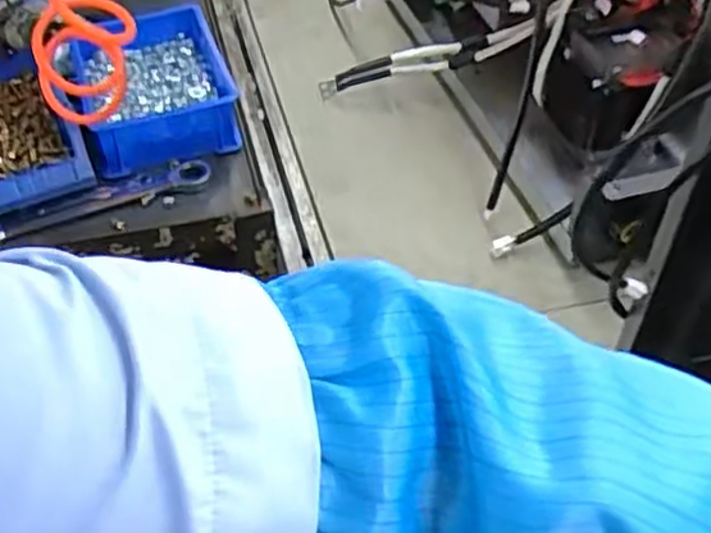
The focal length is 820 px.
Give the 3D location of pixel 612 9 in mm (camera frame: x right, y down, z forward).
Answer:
(213, -216, 734)

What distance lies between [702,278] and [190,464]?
415 millimetres

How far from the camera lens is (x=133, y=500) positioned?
0.570 feet

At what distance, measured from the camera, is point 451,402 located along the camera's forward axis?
197mm

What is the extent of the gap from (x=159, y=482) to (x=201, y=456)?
1.1 centimetres

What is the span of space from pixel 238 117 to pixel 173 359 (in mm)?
648

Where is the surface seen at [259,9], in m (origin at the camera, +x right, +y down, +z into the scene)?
(-0.131, -0.342, 1.095)

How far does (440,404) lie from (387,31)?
0.953 m

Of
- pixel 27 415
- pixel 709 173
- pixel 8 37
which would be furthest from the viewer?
pixel 8 37

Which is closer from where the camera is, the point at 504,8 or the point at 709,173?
the point at 709,173

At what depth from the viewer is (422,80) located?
2.963 ft

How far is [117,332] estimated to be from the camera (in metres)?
0.180

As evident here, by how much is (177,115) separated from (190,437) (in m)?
0.648

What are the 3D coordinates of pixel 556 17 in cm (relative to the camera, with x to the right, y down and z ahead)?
(18.1, -22.9, 79.3)

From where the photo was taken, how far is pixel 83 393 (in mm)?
172

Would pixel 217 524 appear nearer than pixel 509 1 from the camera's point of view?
Yes

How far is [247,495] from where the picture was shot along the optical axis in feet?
0.586

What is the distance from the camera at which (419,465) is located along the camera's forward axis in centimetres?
19.3

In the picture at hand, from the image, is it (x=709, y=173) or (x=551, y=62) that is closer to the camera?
(x=709, y=173)

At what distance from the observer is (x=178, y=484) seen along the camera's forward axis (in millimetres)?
173

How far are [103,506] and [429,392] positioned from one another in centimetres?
8.0

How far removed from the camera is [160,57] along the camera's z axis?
90.8 cm

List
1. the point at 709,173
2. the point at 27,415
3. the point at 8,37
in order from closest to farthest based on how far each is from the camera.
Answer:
1. the point at 27,415
2. the point at 709,173
3. the point at 8,37
